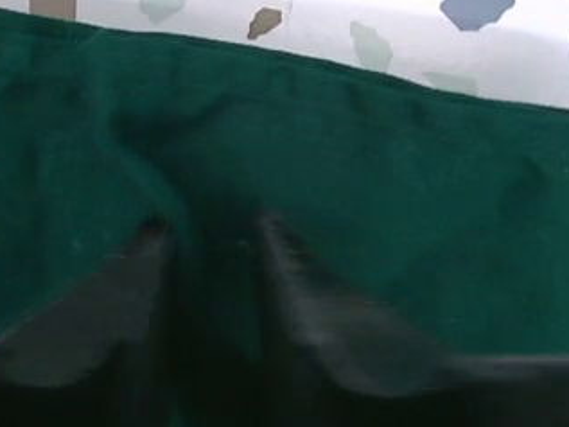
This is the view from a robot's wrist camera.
**Could you estimate how far the spot at (494, 144) is from the camera in m? A rough figure will do. Number only.**
0.16

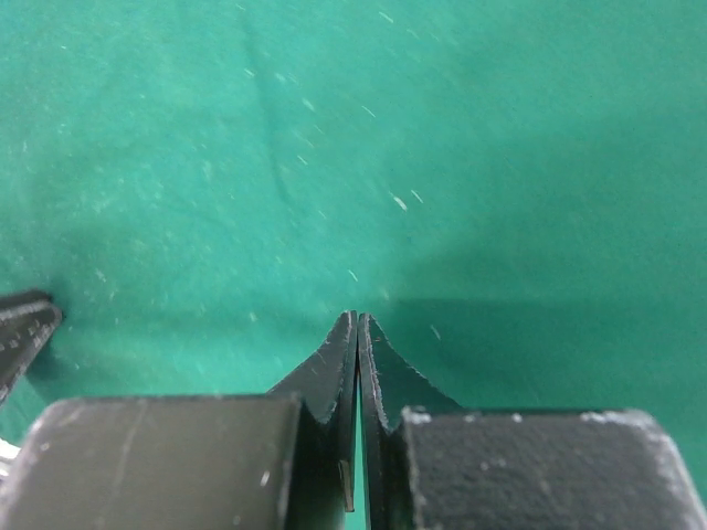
**Could you estimate how far the spot at (411, 234) is from the camera in m? A rough figure will do. Number only.**
0.15

